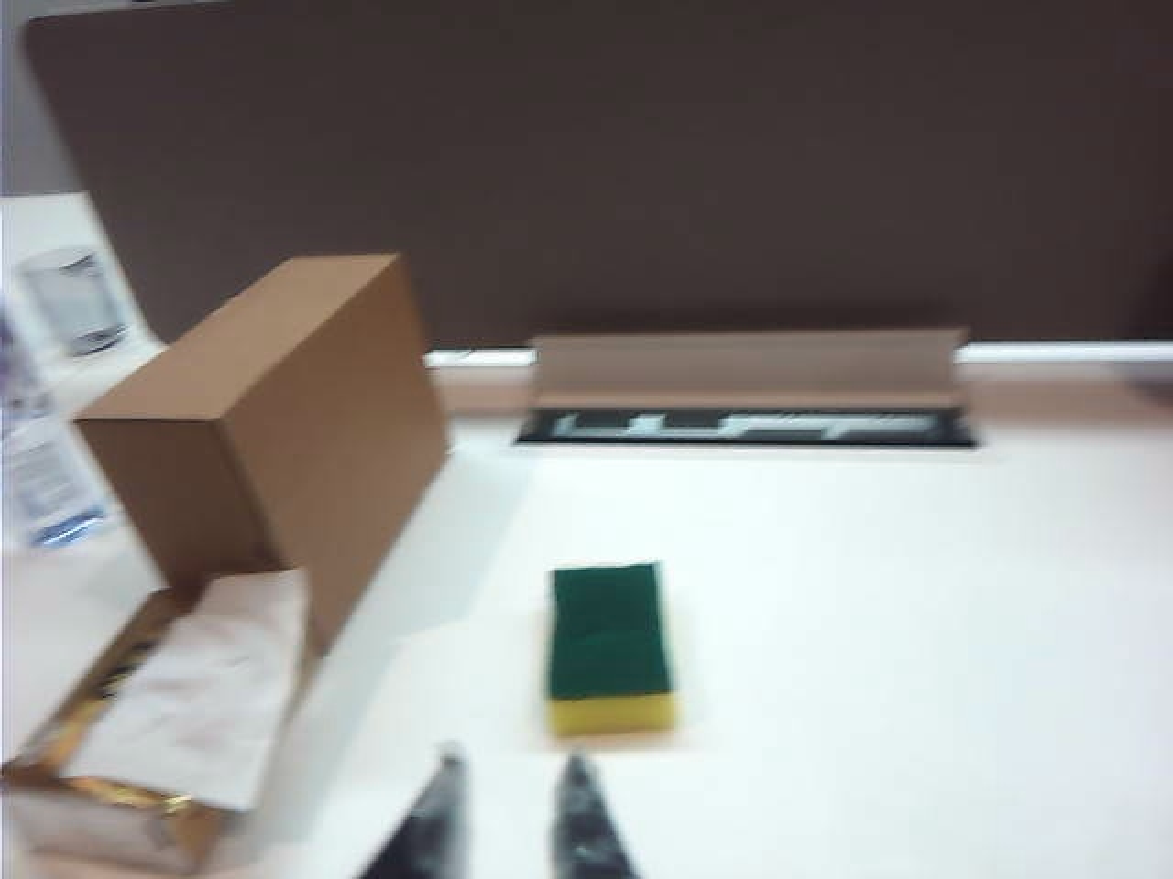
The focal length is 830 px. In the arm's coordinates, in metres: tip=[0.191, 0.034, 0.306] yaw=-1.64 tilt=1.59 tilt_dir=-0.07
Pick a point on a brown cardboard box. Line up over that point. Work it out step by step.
Brown cardboard box: pixel (279, 440)
Going straight down, the gripper lands: below the picture
Gap right in the picture ≈ -0.192 m
Gap up in the picture ≈ 0.336 m
Picture right, in the arm's axes = (cos(yaw), sin(yaw)) = (cos(-1.64), sin(-1.64)) = (-0.069, -0.998)
Picture up, in the arm's axes = (-sin(yaw), cos(yaw)) = (0.998, -0.069)
Move = gap right * picture right + gap up * picture up = -0.192 * (-0.069, -0.998) + 0.336 * (0.998, -0.069) = (0.349, 0.168) m
Goal = tip + move = (0.191, 0.034) + (0.349, 0.168) = (0.540, 0.202) m
Distance to move = sqrt(0.349^2 + 0.168^2) = 0.387 m
Lined up before moving (within 0.02 m)? 0.387 >= 0.02, so no
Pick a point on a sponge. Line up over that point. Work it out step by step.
Sponge: pixel (609, 663)
Going straight down, the gripper lands: below the picture
Gap right in the picture ≈ -0.015 m
Gap up in the picture ≈ 0.265 m
Picture right, in the arm's axes = (cos(yaw), sin(yaw)) = (cos(-1.64), sin(-1.64)) = (-0.069, -0.998)
Picture up, in the arm's axes = (-sin(yaw), cos(yaw)) = (0.998, -0.069)
Move = gap right * picture right + gap up * picture up = -0.015 * (-0.069, -0.998) + 0.265 * (0.998, -0.069) = (0.266, -0.003) m
Goal = tip + move = (0.191, 0.034) + (0.266, -0.003) = (0.457, 0.031) m
Distance to move = sqrt(0.266^2 + (-0.003)^2) = 0.266 m
Lined up before moving (within 0.02 m)? 0.266 >= 0.02, so no
